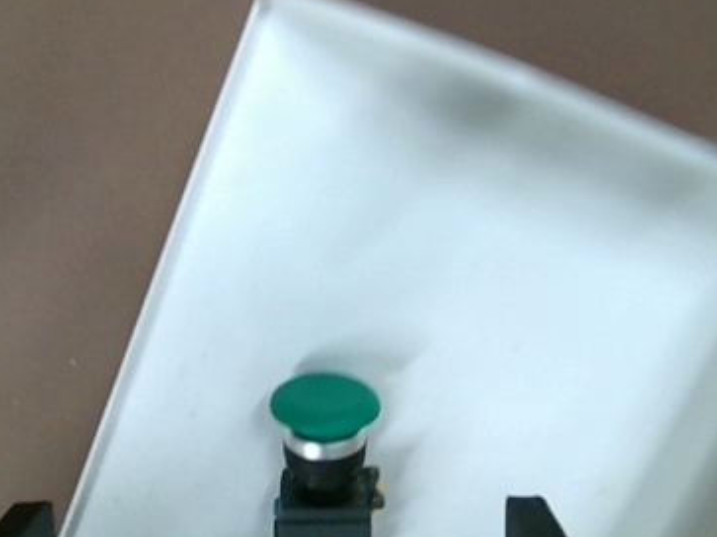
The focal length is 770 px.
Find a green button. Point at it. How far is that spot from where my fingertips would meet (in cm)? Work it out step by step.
Where the fingertips would meet: at (280, 512), depth ~ 16.4 cm
Green button: at (322, 407), depth ~ 26.1 cm
Forward = object depth - fingertip depth = 26.1 - 16.4 = 9.7 cm
Right of the fingertips ~ 0.8 cm
Down from the fingertips ~ 0.0 cm
Total distance = sqrt(forward**2 + right**2 + down**2) = sqrt(9.7**2 + 0.8**2 + 0.0**2) = 9.7 cm
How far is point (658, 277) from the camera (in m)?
0.28
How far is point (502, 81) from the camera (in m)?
0.26
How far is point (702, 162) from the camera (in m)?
0.27
